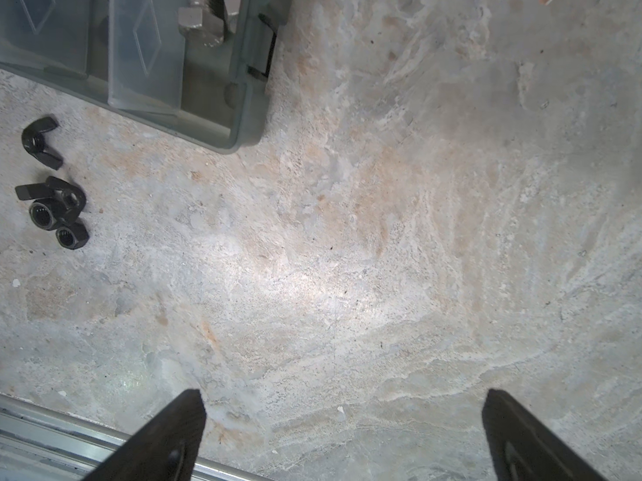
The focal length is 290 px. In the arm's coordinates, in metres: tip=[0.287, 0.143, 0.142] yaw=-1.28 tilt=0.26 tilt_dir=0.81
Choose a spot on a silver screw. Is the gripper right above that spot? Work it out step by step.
Silver screw: pixel (200, 25)
Spot straight below the gripper: (361, 267)
Error right in the image ~ -0.089 m
Error up in the image ~ 0.141 m
Image right, in the arm's axes = (cos(yaw), sin(yaw)) = (cos(-1.28), sin(-1.28)) = (0.287, -0.958)
Image up, in the arm's axes = (-sin(yaw), cos(yaw)) = (0.958, 0.287)
Move = error right * image right + error up * image up = -0.089 * (0.287, -0.958) + 0.141 * (0.958, 0.287) = (0.110, 0.126) m
Goal = tip + move = (0.287, 0.143) + (0.110, 0.126) = (0.397, 0.269) m
Distance to move = sqrt(0.110**2 + 0.126**2) = 0.167 m
Lined up (within 0.02 m)? 0.167 >= 0.02, so no
